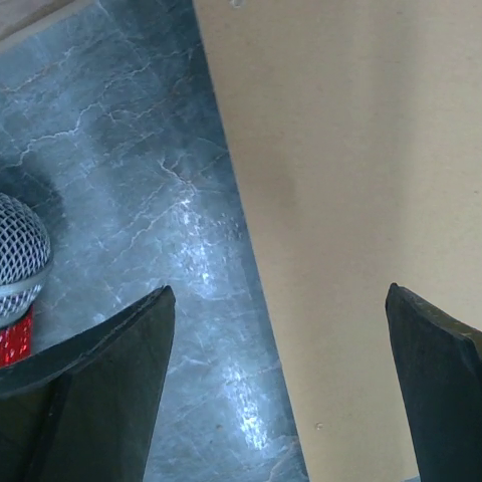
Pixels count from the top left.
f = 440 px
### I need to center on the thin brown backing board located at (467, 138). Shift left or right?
Right.

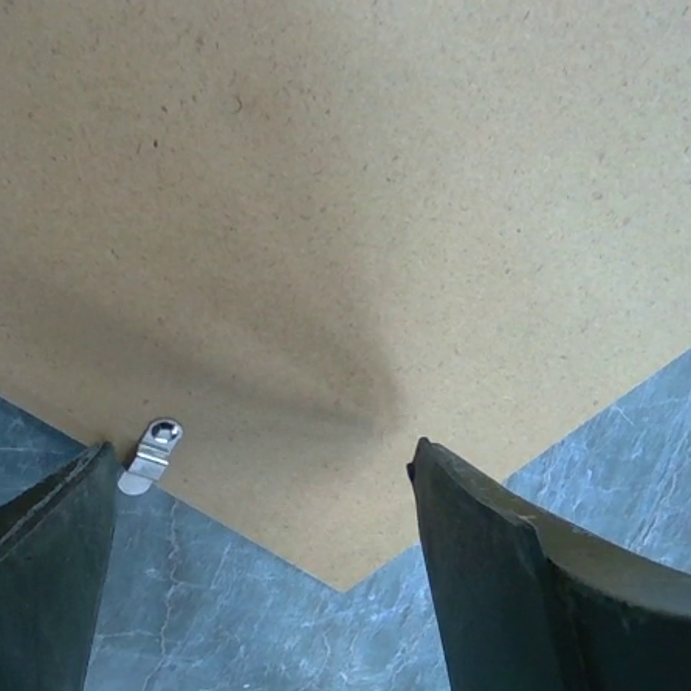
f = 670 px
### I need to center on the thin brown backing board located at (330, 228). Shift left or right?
Right.

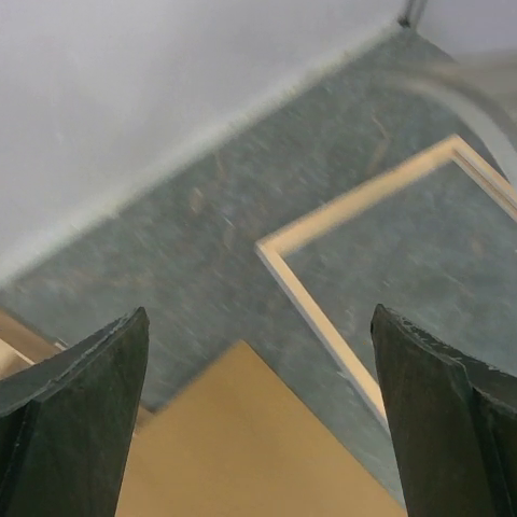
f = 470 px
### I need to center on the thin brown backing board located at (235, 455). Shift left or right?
Left.

